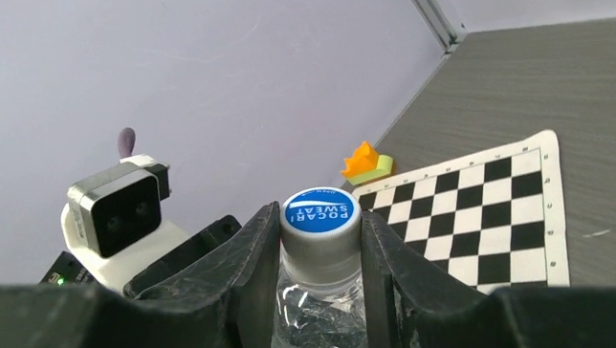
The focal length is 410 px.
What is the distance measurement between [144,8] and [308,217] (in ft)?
2.038

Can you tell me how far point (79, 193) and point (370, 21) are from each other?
70.6 cm

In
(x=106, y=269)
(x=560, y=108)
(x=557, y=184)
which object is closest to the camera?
(x=106, y=269)

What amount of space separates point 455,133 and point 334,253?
0.556 meters

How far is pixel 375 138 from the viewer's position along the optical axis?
820 millimetres

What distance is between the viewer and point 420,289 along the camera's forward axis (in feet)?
0.252

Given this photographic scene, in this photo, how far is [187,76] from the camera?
27.12 inches

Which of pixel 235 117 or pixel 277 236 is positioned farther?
pixel 235 117

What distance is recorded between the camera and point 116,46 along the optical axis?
0.638m

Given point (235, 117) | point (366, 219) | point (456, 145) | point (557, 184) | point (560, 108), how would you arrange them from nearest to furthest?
point (366, 219)
point (557, 184)
point (560, 108)
point (456, 145)
point (235, 117)

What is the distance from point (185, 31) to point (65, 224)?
51.6 cm

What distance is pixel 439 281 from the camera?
8.2cm

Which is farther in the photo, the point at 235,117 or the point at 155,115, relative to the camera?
the point at 235,117

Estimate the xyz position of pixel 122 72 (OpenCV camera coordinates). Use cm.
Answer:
(-28.5, -15.7, 64.9)

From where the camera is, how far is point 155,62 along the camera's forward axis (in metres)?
0.664

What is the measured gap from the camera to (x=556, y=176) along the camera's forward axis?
0.466 meters

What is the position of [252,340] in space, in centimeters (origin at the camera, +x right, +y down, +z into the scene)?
(-1.3, 4.0, 9.9)

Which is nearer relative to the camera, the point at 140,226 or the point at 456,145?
the point at 140,226

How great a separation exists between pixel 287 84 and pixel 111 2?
11.97 inches

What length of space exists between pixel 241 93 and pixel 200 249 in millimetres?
518

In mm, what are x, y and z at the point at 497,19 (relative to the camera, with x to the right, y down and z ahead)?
(354, -288, 748)

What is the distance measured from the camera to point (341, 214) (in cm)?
14.2

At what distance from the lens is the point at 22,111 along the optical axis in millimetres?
606
